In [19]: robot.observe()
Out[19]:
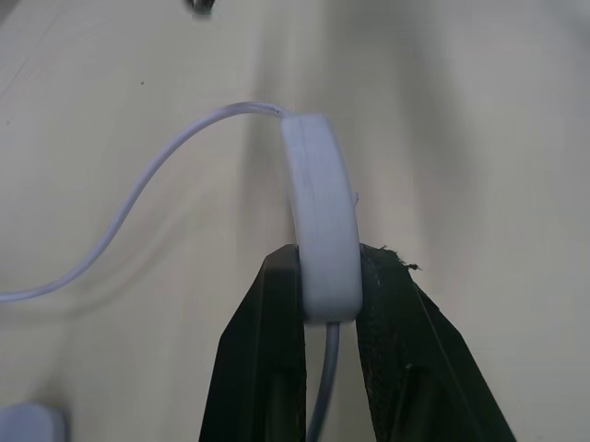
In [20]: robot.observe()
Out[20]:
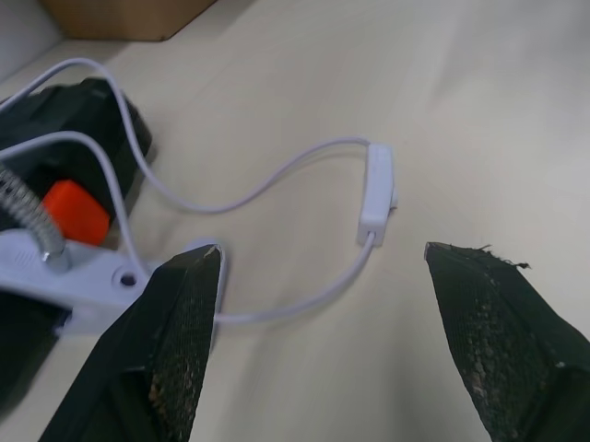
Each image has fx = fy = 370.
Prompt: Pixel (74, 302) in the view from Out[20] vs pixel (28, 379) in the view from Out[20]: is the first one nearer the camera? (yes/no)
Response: yes

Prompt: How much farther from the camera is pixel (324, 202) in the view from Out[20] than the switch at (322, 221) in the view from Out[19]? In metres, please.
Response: 0.144

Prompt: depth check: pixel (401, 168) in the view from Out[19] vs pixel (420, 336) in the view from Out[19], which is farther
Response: pixel (401, 168) in the view from Out[19]

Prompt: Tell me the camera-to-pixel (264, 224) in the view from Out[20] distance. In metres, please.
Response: 0.226

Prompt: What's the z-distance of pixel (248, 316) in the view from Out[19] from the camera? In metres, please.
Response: 0.069

